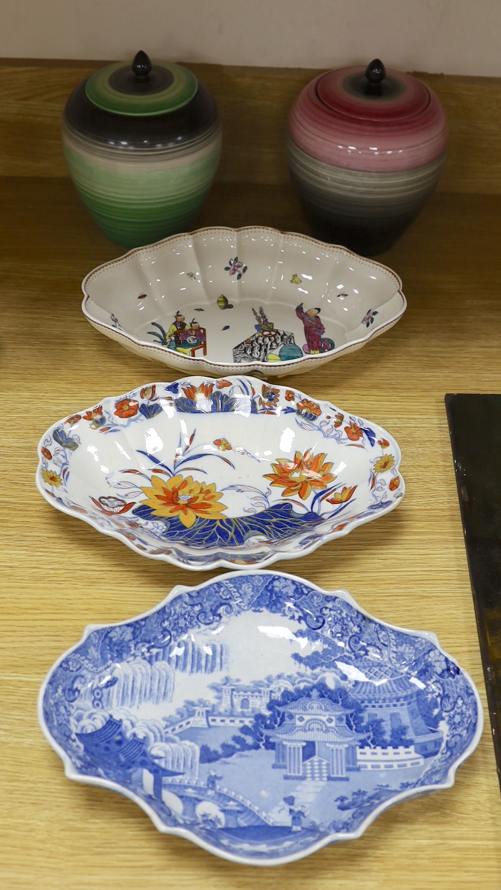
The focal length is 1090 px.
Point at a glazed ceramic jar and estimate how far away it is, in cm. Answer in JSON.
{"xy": [142, 148], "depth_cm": 90.7}
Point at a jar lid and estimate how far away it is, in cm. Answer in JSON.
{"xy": [141, 87], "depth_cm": 92.4}
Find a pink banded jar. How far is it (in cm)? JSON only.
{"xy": [365, 153], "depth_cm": 91.5}
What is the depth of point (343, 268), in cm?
97.0
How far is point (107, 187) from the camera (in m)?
0.93
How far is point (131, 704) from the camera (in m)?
0.71
